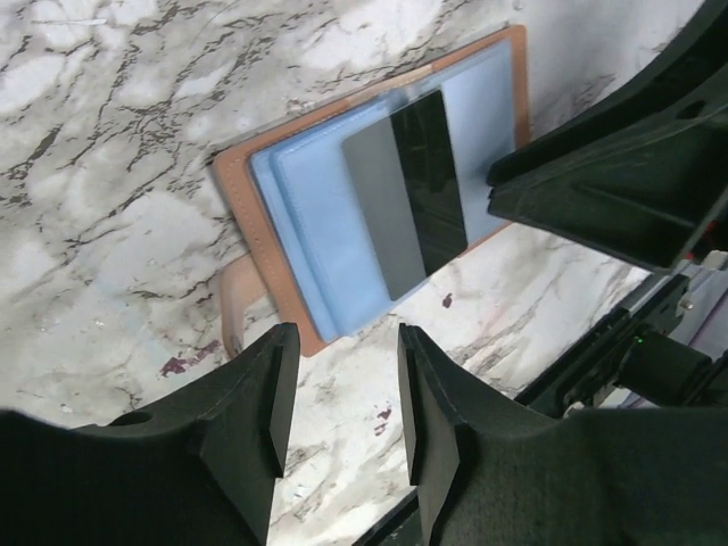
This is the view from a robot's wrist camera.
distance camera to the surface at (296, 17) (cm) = 15.6
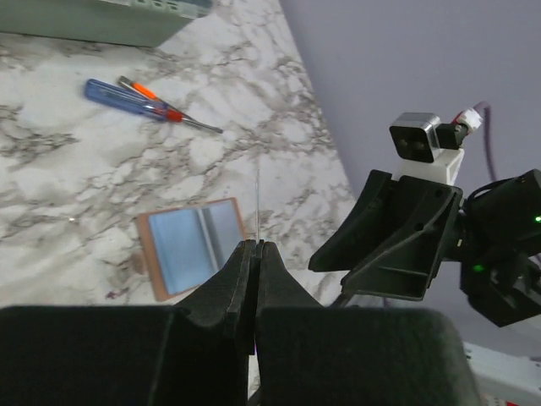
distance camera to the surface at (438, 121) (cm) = 28.9
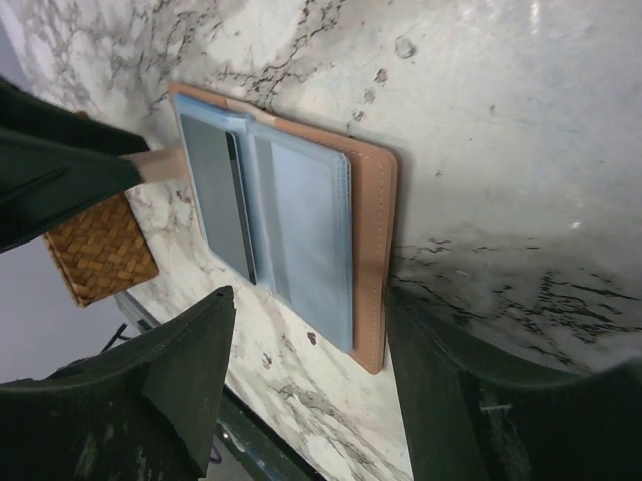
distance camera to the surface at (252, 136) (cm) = 16.3
